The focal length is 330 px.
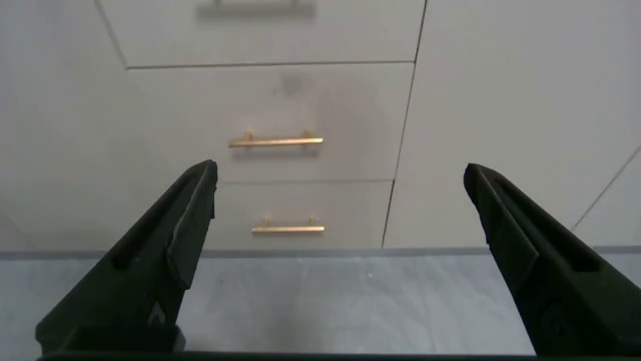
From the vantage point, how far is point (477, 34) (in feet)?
1.36

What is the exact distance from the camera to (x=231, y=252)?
2.716ft

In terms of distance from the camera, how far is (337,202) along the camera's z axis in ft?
2.09

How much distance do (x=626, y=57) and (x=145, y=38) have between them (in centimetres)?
64.1

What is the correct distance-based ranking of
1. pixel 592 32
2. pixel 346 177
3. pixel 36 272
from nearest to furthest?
pixel 592 32 → pixel 346 177 → pixel 36 272

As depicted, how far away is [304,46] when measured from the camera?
16.85 inches

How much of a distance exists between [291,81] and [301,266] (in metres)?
0.51

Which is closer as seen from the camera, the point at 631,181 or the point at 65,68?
the point at 65,68

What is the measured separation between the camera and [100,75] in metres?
0.45

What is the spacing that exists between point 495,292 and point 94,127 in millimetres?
887

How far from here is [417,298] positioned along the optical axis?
764mm

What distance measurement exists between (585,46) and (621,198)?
401mm

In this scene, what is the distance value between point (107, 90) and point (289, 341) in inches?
22.89

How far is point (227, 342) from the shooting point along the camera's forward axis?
27.20 inches

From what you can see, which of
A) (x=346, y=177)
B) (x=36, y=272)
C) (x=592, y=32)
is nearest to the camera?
(x=592, y=32)

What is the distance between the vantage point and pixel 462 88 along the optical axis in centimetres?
47.0

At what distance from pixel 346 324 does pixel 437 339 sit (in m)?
0.20

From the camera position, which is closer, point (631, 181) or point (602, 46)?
point (602, 46)

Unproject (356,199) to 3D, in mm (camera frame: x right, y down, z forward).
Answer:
(72, 38, 633)

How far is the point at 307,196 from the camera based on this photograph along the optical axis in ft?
2.05

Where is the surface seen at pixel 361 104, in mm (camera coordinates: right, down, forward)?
(63, -111, 487)

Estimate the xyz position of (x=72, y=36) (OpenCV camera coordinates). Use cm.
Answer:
(-31.4, -18.2, 41.5)

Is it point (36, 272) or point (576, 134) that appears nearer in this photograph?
point (576, 134)
